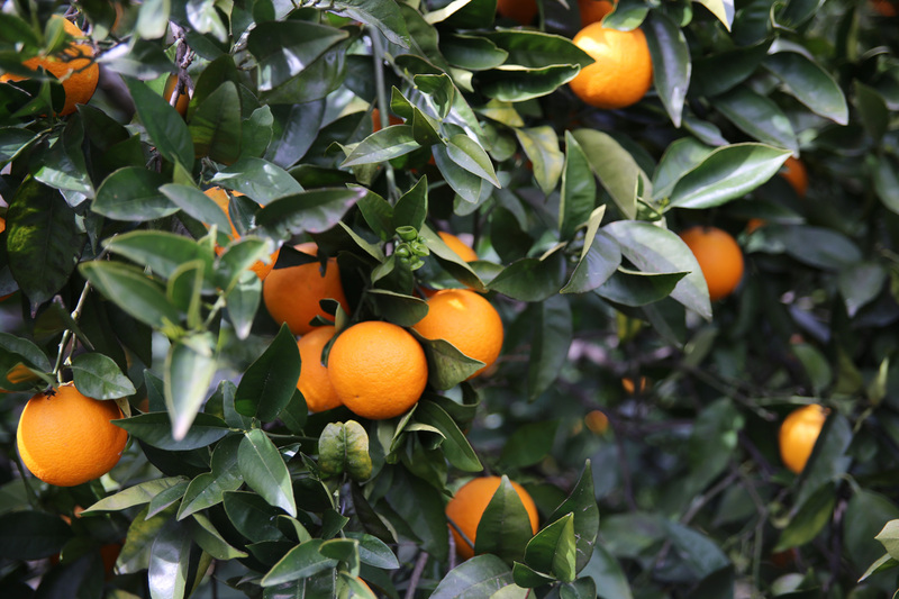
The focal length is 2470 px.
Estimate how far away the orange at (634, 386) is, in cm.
284.7
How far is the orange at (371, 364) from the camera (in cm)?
210.9
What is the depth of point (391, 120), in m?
2.270
